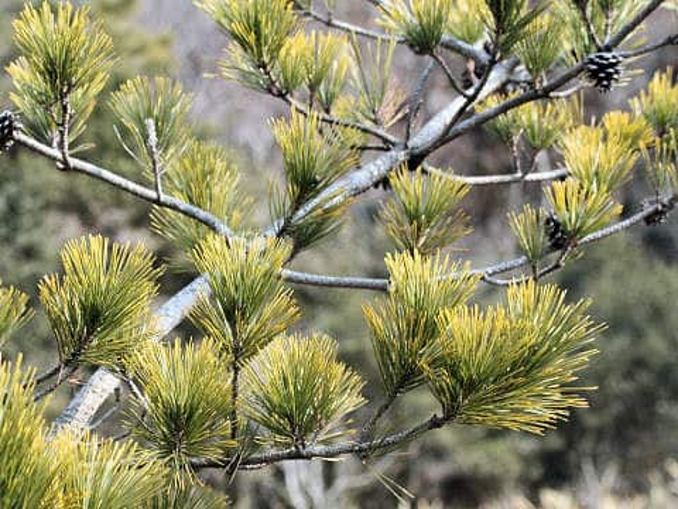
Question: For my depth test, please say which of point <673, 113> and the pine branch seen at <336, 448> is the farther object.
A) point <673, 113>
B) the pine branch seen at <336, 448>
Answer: A)

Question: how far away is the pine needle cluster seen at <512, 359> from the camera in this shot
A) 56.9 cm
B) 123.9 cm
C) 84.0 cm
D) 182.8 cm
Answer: B)

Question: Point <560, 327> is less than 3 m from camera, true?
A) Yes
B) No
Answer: A)

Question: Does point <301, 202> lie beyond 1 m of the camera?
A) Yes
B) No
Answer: A)

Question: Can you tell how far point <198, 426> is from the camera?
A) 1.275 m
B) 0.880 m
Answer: A)

